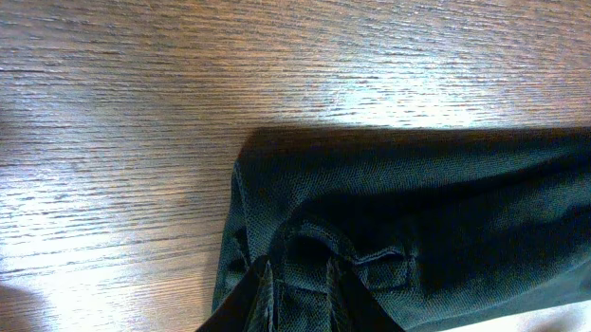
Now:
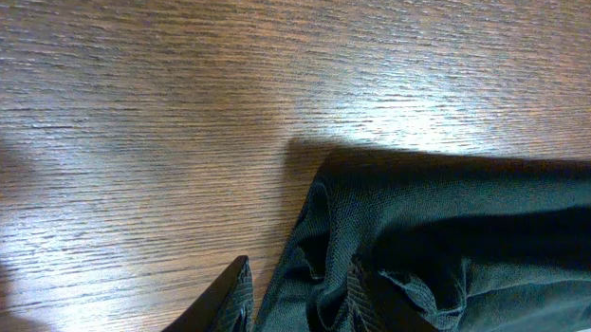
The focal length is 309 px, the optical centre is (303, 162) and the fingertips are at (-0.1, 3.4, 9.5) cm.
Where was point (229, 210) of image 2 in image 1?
[222, 173]
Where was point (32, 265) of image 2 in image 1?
[11, 229]
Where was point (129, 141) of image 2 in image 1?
[110, 91]
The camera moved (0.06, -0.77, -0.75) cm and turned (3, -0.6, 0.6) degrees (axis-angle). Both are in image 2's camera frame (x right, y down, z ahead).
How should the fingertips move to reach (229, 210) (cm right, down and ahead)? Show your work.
Same point in image 1: (222, 173)
Lens distortion: small
With the camera's turn undone = (222, 173) rotated by (-3, 0.6, -0.6) degrees = (225, 190)
Disparity in y = 190 - 210 = -20 px
Pixels from centre = 190 - 162 = 28 px
Depth = (focal length * move down - pixels from centre * move ahead) / disparity = (309 * (-0.77) - 28 * (-0.75)) / (-20) = (-237.93 - (-21)) / (-20) = -216.93 / (-20) = 10.8 cm
Right of the camera = (x - centre x) * depth / focal length = (229 - 303) * 10.8 / 309 = -2.6 cm
Down from the camera = (y - centre y) * depth / focal length = (210 - 162) * 10.8 / 309 = 1.7 cm
Offset = (right, down, depth) - fingertips = (-2.6, 1.7, 10.8) - (-0.1, 3.4, 9.5) = (-2.5, -1.7, 1.3) cm
Between the fingers? no
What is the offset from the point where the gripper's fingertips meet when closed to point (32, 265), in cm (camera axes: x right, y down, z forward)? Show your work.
Same point in image 1: (11, 229)
Lens distortion: small
With the camera's turn undone = (11, 229) rotated by (-3, 0.6, -0.6) degrees = (14, 248)
Disparity in x = 14 - 32 = -18 px
Pixels from centre = 14 - 303 = -289 px
Depth = (focal length * move right - pixels from centre * move ahead) / disparity = (309 * 0.06 - (-289) * (-0.75)) / (-18) = (18.54 - 216.75) / (-18) = -198.21 / (-18) = 11.0 cm
Right of the camera ~ -9.8 cm
Down from the camera ~ 3.7 cm
Offset = (right, down, depth) - fingertips = (-9.8, 3.7, 11.0) - (-0.1, 3.4, 9.5) = (-9.7, 0.3, 1.5) cm
Between the fingers? no
